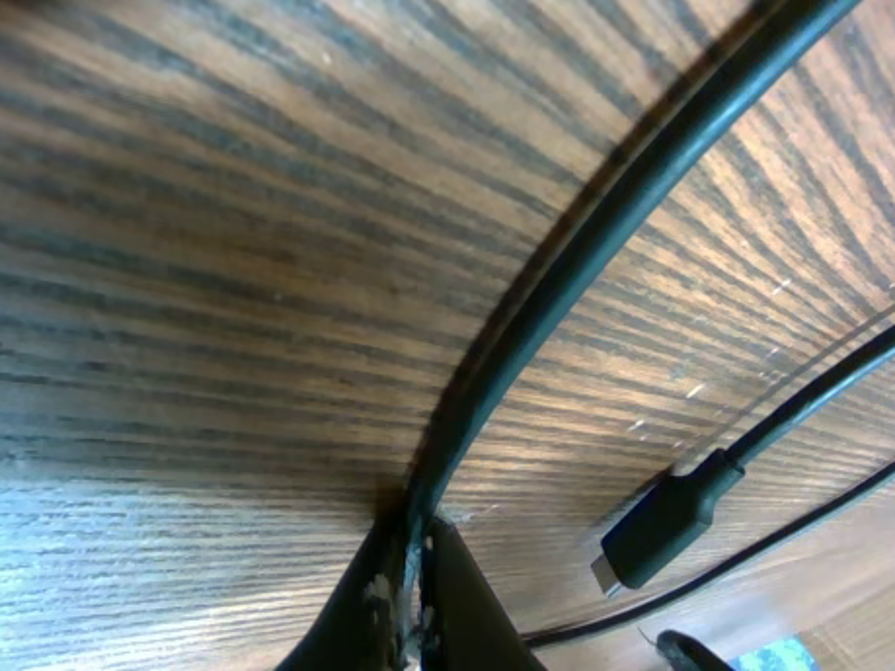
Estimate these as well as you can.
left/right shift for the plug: Right by 0.05 metres
